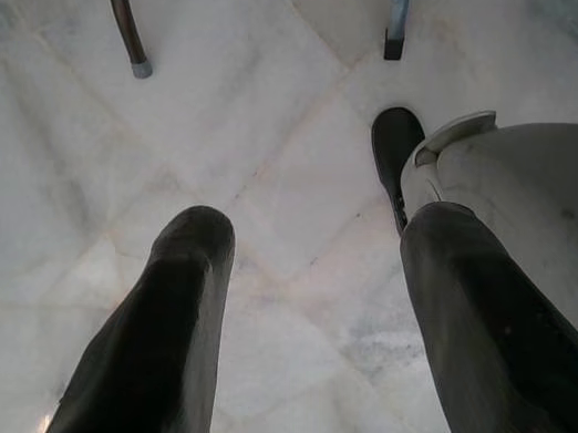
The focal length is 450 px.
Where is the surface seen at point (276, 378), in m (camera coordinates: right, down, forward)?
(-0.020, 0.257, 0.704)

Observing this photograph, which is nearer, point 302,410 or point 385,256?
point 385,256

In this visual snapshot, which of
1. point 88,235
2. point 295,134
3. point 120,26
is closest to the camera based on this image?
point 120,26

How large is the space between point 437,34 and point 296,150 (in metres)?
0.235

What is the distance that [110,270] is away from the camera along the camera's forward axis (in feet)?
2.284

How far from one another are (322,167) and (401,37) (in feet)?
0.639

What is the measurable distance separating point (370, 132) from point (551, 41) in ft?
0.819

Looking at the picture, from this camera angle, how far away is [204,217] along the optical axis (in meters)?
0.096

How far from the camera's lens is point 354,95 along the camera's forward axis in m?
0.593

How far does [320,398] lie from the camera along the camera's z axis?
70.3cm

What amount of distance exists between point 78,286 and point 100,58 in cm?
35.7

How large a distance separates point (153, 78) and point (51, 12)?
0.168m

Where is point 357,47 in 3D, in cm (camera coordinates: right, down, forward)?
(9.0, -22.2, 57.8)

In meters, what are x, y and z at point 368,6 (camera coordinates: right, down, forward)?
(0.102, -0.270, 0.565)

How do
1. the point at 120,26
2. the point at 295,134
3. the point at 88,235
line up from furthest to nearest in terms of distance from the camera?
the point at 88,235 > the point at 295,134 > the point at 120,26

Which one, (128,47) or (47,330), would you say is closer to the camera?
(128,47)

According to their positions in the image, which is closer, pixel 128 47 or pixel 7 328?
pixel 128 47

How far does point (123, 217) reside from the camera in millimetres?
671

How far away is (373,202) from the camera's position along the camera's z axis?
24.47 inches

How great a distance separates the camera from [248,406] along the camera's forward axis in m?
0.723

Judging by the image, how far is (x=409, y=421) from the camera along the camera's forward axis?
69.1 cm

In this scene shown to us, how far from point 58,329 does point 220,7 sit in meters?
0.574

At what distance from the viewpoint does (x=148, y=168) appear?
64.7 centimetres
